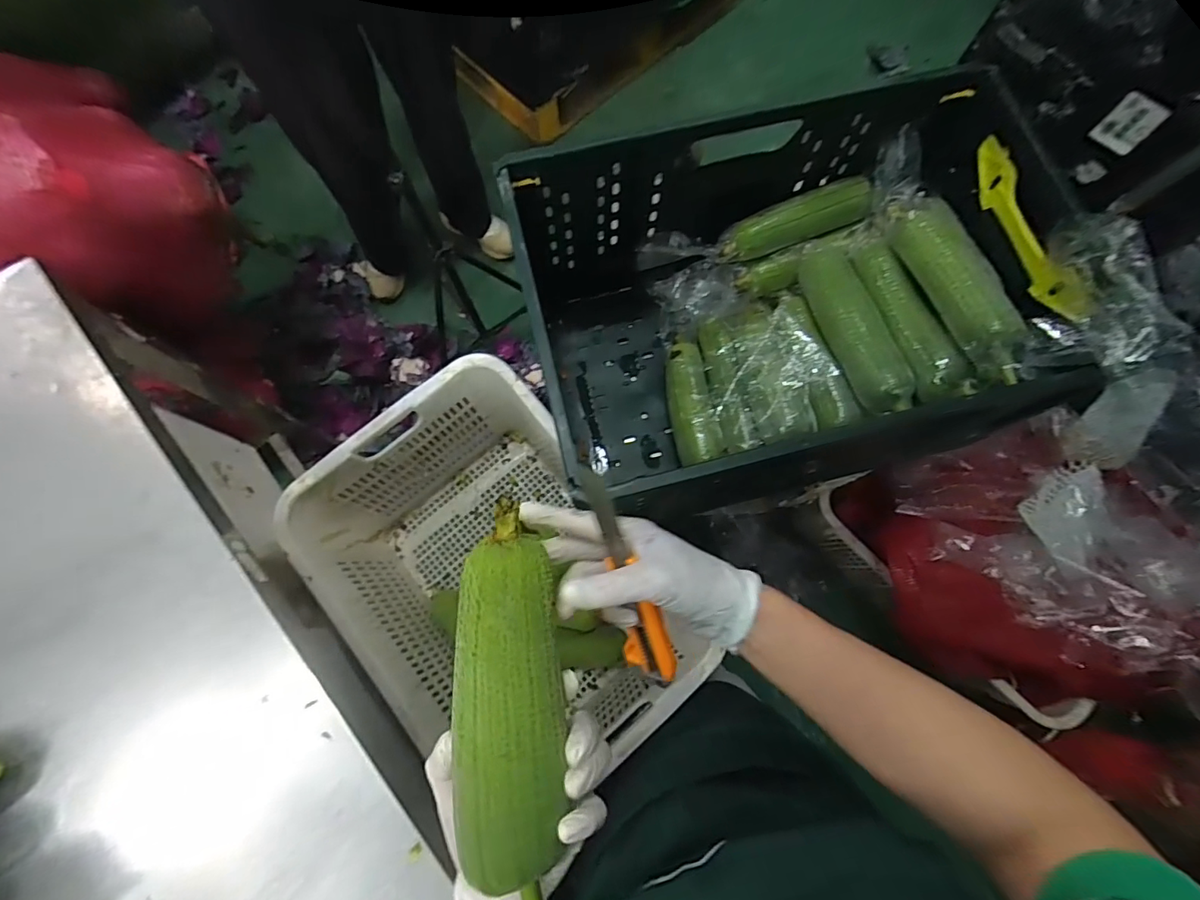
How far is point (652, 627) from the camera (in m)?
0.331
